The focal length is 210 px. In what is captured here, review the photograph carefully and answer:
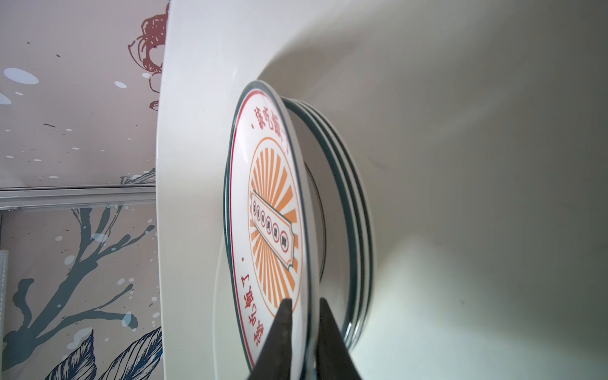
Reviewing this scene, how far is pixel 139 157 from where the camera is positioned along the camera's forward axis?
1.407ft

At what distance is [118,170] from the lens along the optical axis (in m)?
0.471

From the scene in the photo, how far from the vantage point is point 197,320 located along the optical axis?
21.3cm

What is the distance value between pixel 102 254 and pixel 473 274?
731 millimetres

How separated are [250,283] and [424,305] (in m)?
0.140

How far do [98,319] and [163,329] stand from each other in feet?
1.620

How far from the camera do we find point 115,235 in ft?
1.808

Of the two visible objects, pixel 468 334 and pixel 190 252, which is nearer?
pixel 468 334

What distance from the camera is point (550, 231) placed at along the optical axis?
67mm

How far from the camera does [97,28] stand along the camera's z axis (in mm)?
189

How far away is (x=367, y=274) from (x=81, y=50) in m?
0.311

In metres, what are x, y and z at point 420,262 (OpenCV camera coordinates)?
(0.054, 0.033, 0.099)

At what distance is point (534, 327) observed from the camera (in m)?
0.071

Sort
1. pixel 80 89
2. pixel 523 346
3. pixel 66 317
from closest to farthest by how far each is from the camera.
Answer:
1. pixel 523 346
2. pixel 80 89
3. pixel 66 317

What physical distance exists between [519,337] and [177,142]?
252 mm

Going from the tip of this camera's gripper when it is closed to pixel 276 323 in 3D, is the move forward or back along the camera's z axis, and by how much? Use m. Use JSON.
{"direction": "back", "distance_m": 0.017}

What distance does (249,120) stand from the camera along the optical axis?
0.163 metres

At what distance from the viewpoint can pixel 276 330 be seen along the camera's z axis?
7.4cm

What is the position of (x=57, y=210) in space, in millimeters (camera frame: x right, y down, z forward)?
(-576, 51, 500)

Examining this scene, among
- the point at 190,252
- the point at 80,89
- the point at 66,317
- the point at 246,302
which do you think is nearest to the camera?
the point at 246,302

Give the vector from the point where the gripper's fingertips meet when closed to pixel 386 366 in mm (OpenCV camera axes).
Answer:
(46, 40, 20)

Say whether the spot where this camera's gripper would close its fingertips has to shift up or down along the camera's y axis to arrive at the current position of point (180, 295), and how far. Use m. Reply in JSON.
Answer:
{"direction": "down", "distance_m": 0.050}

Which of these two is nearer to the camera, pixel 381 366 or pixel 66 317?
pixel 381 366

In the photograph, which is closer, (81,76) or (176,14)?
(176,14)

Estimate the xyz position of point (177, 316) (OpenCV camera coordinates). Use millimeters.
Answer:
(-121, 117, 205)

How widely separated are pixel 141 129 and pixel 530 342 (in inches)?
17.75

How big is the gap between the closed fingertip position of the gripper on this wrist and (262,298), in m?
0.088
